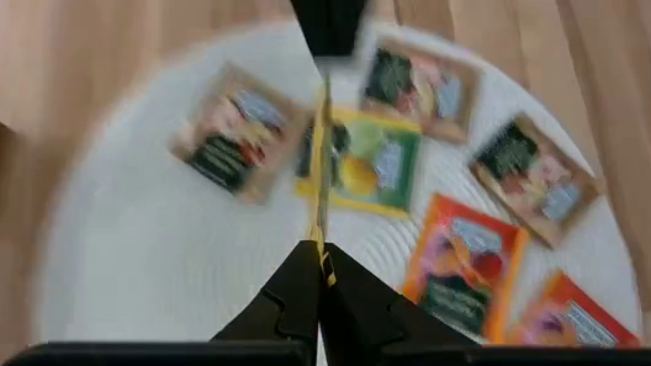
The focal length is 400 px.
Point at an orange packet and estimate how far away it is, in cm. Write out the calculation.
Pixel: (466, 256)
Opposite edges: (415, 250), (512, 284)
Apparent size = sqrt((512 - 415)^2 + (284 - 250)^2) = 103 px
Physical size: about 6.6 cm
Distance from the camera = focal length * physical size / apparent size = 400 * 6.6 / 103 = 25.6 cm
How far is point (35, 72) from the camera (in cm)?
27.6
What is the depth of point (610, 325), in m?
0.248
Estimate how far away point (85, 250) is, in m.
0.245
